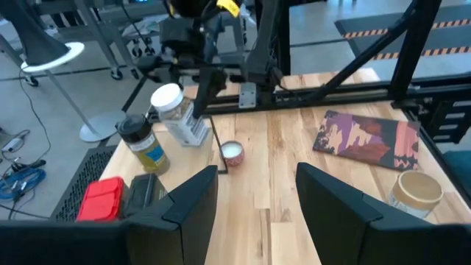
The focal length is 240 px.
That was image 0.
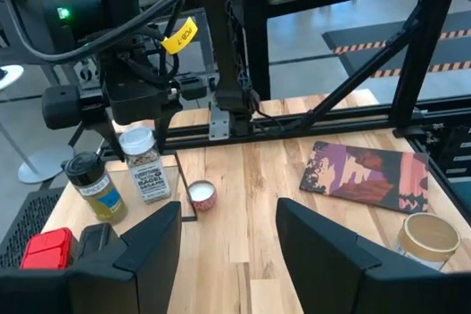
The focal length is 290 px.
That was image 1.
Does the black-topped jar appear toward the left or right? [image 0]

left

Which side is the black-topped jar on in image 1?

left

